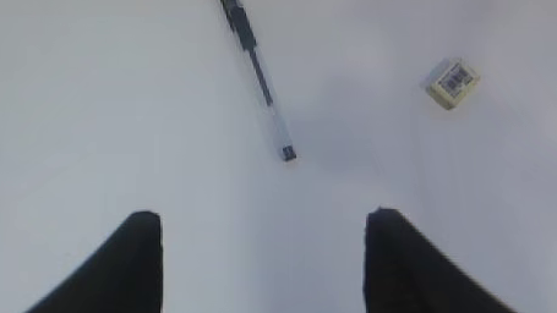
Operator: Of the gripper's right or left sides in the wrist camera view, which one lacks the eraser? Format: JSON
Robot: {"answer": "left"}
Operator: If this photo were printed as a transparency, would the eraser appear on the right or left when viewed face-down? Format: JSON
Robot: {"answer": "left"}
